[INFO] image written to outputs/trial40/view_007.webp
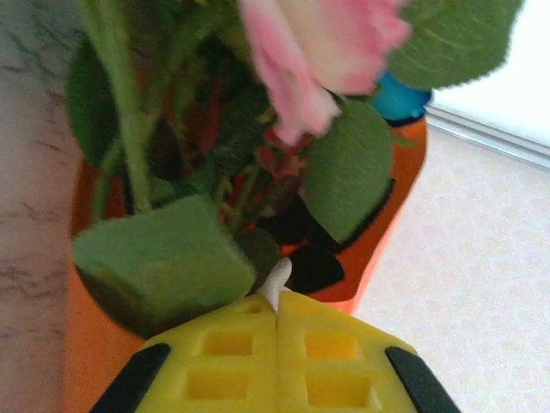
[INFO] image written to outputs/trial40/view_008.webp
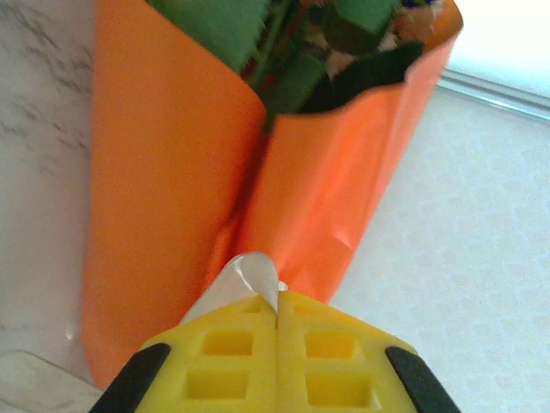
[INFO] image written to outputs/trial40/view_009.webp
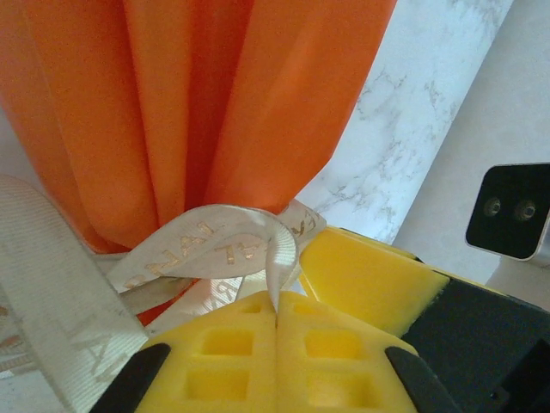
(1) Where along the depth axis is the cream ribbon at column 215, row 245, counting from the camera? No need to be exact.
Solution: It's 102 millimeters away.
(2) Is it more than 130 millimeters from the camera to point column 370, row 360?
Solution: nope
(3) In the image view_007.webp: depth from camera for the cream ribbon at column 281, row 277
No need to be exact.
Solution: Somewhere near 90 millimeters.
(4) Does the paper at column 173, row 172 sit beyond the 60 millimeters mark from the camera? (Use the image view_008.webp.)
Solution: yep
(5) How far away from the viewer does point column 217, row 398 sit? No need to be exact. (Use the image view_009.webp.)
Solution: 62 millimeters from the camera.
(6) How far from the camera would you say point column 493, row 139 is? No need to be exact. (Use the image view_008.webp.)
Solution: The depth is 643 millimeters.
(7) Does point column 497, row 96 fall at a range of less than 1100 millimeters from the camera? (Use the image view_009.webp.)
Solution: yep
